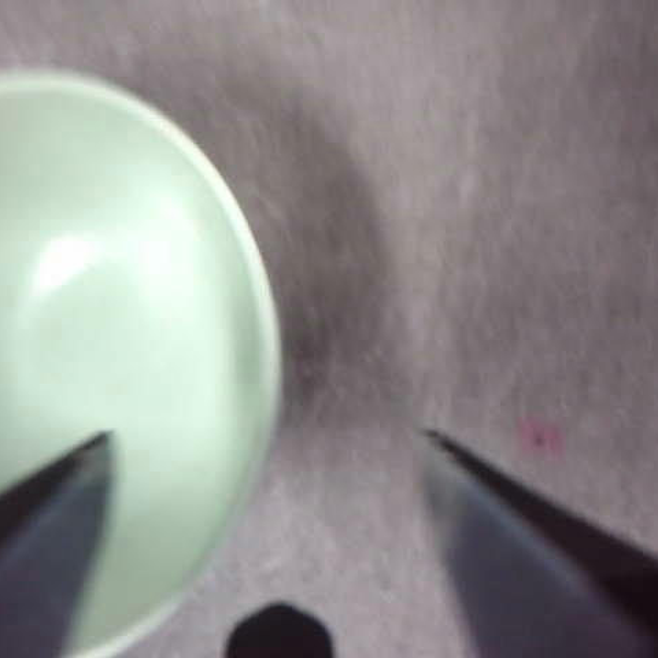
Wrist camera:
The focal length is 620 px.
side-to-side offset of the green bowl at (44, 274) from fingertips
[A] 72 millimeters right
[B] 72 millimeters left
B

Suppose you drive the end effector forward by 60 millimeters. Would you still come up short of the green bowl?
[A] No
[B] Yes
B

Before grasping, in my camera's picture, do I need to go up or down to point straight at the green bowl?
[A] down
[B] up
B

